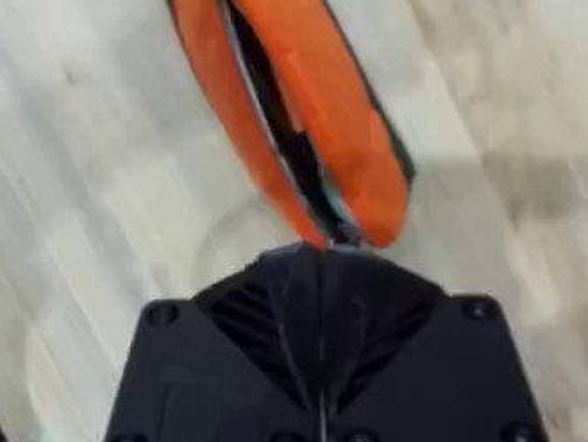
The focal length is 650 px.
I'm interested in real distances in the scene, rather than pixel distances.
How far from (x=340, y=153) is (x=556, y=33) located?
17.2 cm

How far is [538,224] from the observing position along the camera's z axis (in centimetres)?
40.5

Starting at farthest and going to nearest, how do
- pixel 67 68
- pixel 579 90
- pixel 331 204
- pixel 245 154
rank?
pixel 67 68 → pixel 579 90 → pixel 245 154 → pixel 331 204

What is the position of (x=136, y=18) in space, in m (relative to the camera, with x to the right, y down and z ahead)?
(-0.099, -0.127, 0.413)

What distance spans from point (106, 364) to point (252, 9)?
0.27 meters

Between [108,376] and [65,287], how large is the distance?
6.8 centimetres

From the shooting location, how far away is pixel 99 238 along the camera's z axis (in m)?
0.44

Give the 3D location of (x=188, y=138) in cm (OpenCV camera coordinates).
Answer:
(-6.7, -5.3, 42.2)

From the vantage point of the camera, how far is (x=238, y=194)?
42.4cm

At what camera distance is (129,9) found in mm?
413

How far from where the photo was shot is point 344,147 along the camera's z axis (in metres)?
0.32

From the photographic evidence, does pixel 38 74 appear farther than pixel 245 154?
Yes

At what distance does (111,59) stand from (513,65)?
0.25 m

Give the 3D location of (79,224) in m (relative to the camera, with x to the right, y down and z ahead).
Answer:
(-0.142, 0.002, 0.439)

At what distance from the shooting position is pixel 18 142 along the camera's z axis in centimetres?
43.4

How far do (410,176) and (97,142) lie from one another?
0.20m

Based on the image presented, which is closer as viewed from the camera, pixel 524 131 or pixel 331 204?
pixel 331 204

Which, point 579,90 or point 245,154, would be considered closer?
point 245,154

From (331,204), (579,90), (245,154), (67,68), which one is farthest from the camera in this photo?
(67,68)

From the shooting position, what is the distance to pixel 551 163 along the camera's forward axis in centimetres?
39.9

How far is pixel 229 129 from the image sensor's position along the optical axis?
37.1 cm

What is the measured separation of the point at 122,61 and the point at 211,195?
102 millimetres

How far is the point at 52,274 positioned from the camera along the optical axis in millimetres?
447
